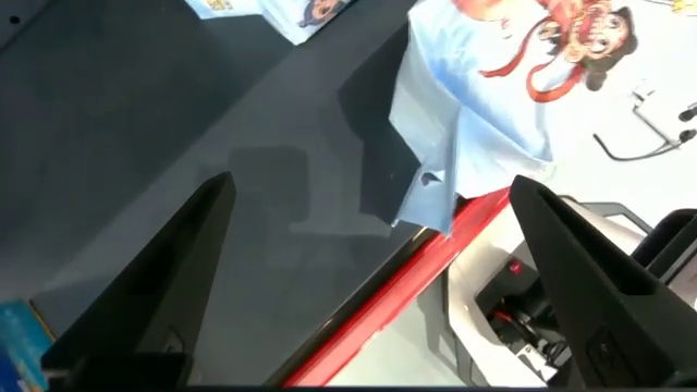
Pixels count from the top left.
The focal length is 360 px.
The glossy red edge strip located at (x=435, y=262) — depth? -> 21.6 centimeters
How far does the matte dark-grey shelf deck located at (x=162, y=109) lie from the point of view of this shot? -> 22.8 centimeters
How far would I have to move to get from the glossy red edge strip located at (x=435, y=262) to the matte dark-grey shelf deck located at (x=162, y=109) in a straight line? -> 19.6 centimeters
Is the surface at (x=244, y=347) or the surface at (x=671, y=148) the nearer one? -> The surface at (x=244, y=347)
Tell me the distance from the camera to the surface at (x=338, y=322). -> 20.9 centimeters
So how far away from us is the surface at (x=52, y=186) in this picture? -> 23.1 centimeters
